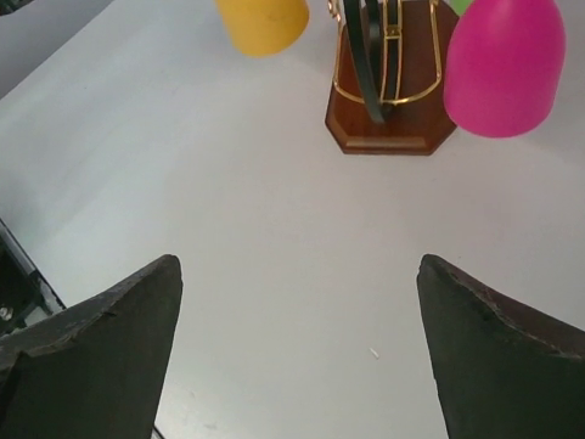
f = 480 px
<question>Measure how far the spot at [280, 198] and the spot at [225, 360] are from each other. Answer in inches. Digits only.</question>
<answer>6.7</answer>
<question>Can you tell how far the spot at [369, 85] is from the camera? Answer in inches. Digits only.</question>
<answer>13.6</answer>
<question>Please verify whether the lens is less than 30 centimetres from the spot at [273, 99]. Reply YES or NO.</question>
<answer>NO</answer>
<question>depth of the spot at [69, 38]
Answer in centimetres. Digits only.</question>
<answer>78.6</answer>
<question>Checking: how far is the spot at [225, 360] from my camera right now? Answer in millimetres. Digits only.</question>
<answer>437</answer>
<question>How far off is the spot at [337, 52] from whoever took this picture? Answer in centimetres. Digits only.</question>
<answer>52.3</answer>
